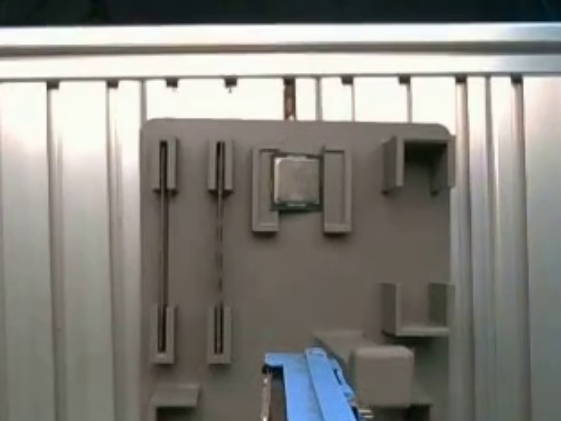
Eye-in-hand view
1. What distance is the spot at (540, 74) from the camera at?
It's about 506 millimeters away.
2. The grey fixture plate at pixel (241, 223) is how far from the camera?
Around 469 millimeters.
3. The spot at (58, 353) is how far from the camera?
Roughly 471 millimeters.
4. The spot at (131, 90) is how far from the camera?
The camera is 484 millimeters from the spot at (131, 90).
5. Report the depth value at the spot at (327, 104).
Looks like 492 millimeters.
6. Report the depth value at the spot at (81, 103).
About 481 millimeters.
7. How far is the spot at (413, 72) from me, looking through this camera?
It's roughly 498 millimeters from the lens.
